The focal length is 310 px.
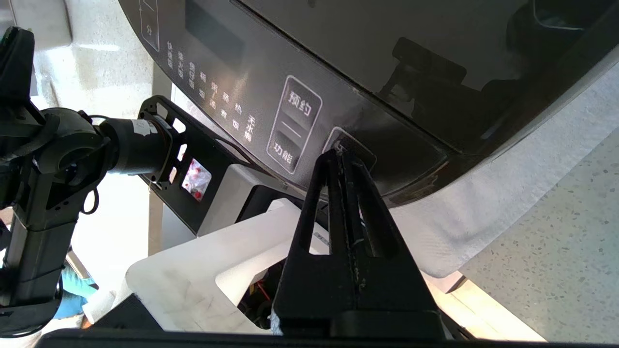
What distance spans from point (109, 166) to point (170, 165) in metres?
0.087

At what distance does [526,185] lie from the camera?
27.0 cm

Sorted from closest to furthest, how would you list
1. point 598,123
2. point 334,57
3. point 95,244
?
1. point 334,57
2. point 598,123
3. point 95,244

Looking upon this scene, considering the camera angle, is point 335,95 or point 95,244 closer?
point 335,95

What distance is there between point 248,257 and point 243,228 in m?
0.039

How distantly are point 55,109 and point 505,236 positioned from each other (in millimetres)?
534

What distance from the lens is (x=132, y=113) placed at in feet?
2.088

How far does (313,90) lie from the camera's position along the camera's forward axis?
136mm

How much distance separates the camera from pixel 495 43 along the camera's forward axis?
3.52 inches

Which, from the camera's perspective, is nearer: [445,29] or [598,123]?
[445,29]

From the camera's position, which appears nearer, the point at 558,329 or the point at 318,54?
the point at 318,54

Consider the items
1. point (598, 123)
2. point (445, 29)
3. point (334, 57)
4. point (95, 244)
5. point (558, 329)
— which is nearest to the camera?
point (445, 29)

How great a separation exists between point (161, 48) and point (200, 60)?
0.038 metres

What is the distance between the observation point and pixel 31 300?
0.454m

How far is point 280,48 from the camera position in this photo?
0.456 feet

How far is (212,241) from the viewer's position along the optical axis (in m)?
0.275

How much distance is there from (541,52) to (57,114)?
474 millimetres

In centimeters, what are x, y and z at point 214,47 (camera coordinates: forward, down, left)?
(16.3, -6.6, 5.0)

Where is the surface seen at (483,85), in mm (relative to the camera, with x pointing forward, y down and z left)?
(95, -27, -53)

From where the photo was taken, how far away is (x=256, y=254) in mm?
290

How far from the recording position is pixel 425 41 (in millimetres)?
101

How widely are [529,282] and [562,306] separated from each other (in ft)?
0.105

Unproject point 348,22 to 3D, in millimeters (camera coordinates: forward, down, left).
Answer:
(116, -56, -14)
